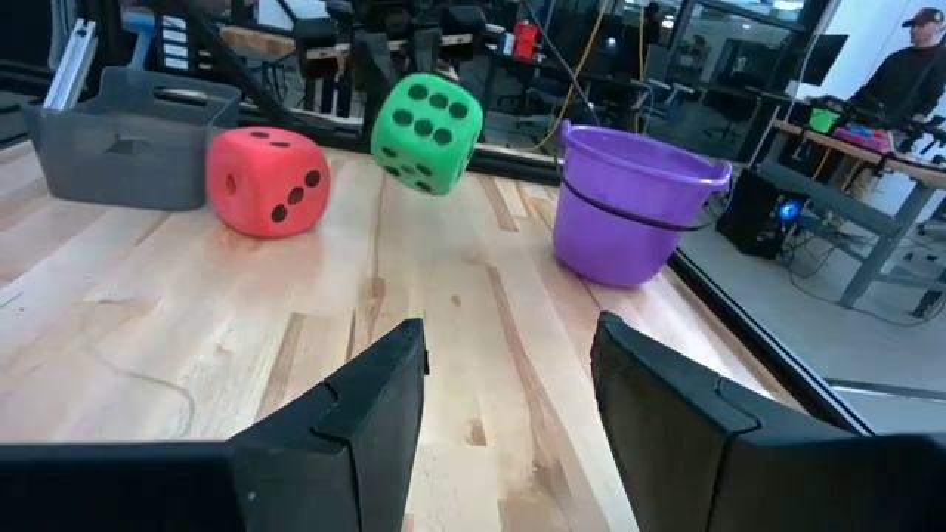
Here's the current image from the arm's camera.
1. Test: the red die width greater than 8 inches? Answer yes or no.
No
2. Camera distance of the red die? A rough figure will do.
Approx. 16 inches
